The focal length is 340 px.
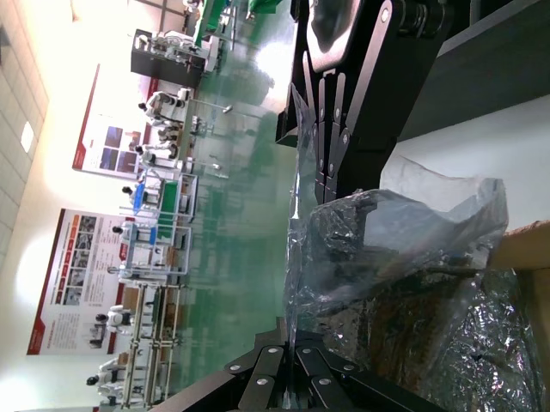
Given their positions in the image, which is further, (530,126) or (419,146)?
(419,146)

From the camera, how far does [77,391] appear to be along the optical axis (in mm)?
6418

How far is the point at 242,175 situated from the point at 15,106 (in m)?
4.62

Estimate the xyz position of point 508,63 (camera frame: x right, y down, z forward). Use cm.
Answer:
(21.5, -12.9, 30.4)

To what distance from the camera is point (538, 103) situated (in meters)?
0.35

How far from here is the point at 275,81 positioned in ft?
12.40

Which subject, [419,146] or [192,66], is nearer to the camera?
[419,146]

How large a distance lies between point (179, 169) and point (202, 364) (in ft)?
12.60

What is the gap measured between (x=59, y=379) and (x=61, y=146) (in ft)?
15.34

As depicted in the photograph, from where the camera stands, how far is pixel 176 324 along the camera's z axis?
6.23 meters

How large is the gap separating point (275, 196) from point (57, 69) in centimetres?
687.3

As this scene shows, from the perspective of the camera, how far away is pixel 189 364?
17.406ft

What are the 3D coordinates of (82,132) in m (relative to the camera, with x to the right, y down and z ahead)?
(-4.157, -1.574, 7.328)

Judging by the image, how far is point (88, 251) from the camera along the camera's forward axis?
696.0 cm

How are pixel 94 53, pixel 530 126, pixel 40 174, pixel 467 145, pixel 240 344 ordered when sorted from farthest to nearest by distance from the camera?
pixel 94 53
pixel 40 174
pixel 240 344
pixel 467 145
pixel 530 126

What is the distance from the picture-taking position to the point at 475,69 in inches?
12.65

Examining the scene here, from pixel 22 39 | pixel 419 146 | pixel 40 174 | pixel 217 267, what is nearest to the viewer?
pixel 419 146

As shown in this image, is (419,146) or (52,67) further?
(52,67)

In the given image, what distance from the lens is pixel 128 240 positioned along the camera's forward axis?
21.473 ft

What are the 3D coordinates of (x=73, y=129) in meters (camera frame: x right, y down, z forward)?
(-4.337, -1.639, 7.277)

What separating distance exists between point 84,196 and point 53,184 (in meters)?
0.63

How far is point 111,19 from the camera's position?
7.72m

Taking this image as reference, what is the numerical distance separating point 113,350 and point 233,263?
4418 mm
